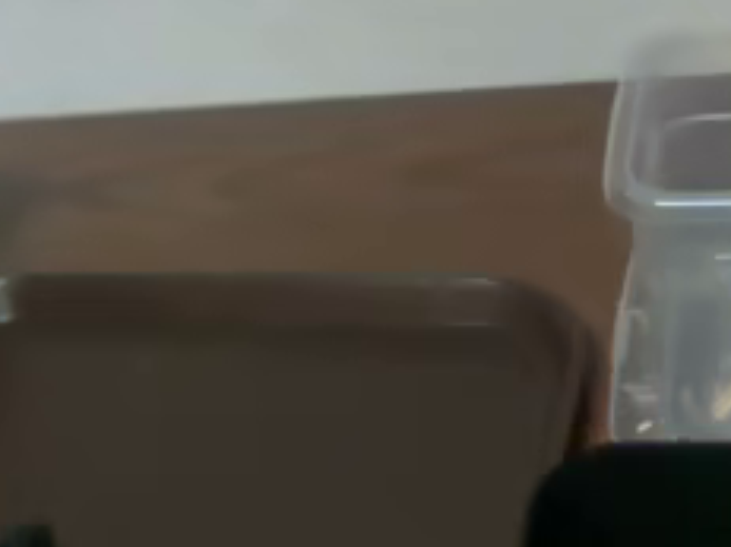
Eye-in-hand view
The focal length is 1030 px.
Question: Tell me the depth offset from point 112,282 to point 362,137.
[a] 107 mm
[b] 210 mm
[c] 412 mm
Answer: a

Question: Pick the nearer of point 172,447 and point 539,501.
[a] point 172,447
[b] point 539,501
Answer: b

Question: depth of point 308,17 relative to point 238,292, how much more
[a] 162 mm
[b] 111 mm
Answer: a

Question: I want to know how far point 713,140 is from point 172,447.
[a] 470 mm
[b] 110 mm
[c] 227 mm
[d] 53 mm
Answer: c

